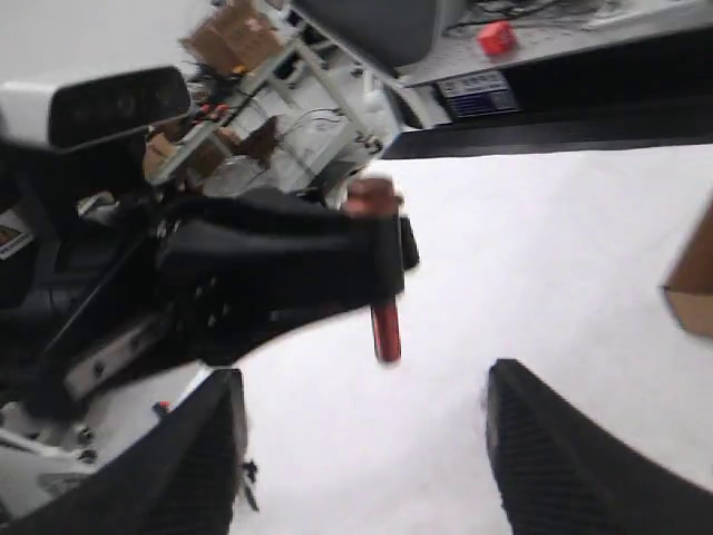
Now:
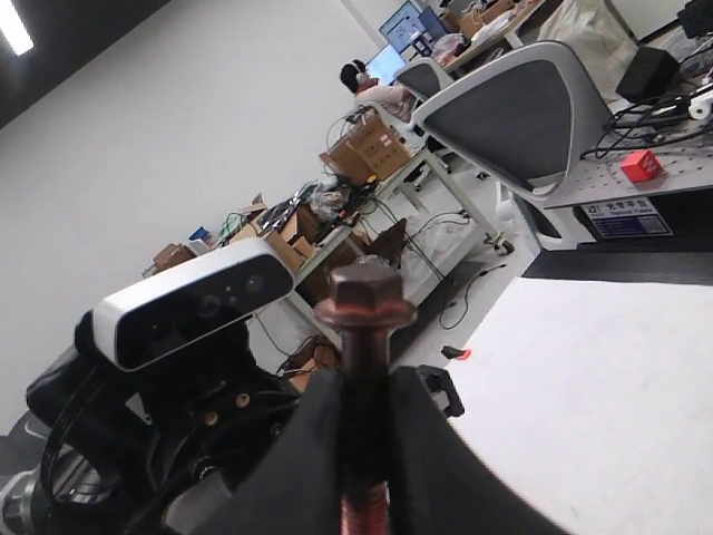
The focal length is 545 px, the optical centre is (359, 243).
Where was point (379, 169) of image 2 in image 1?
[246, 59]
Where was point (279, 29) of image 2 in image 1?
out of view
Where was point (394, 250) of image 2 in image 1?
[265, 150]
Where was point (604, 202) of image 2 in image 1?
[459, 77]
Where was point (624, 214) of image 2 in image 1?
[477, 91]
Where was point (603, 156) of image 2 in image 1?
[464, 31]
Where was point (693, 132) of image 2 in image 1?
[546, 3]
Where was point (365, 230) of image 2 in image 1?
[235, 129]
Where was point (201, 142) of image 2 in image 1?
[36, 21]
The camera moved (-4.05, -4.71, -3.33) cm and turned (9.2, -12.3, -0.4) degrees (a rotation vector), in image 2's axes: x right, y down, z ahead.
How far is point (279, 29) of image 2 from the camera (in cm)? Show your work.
In image 1: out of view, so can't triangulate
Depth by eye ~ 322.0 cm
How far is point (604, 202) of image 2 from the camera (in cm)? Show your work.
In image 1: (459, 77)
Lens distortion: small
With the camera's turn undone = (459, 77) rotated by (-9.2, 12.3, 0.4) degrees = (582, 163)
Parallax in y = 163 - 202 = -39 px
Pixels from centre = 163 - 243 = -80 px
Depth = (focal length * move down - pixels from centre * move ahead) / parallax = (545 * (-4.71) - (-80) * (-3.33)) / (-39) = (-2566.95 - 266.4) / (-39) = -2833.35 / (-39) = 72.6 cm
